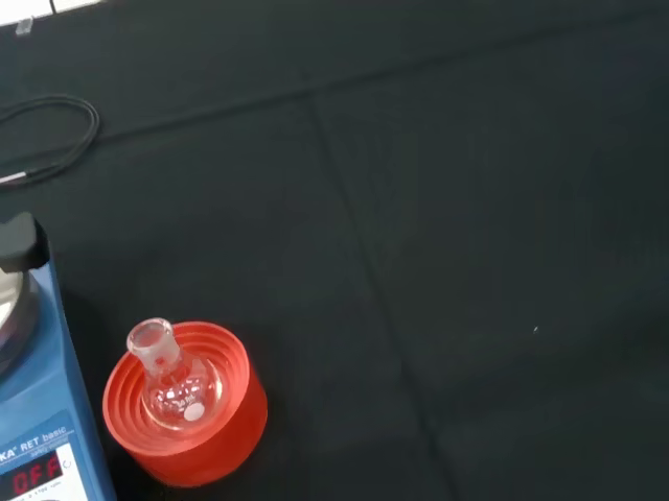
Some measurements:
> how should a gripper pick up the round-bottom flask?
grip it gently around the neck and lift it straight up, since it looks like fragile glass.
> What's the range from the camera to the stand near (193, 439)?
38.3 cm.
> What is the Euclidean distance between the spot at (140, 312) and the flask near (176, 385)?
13.8 cm.
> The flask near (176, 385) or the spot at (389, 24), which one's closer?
The flask near (176, 385).
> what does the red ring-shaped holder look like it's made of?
it looks like it's made of plastic or rubber.
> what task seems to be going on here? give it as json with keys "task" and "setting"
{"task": "setting up or handling lab equipment", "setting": "lab-style workspace with a dark covering"}
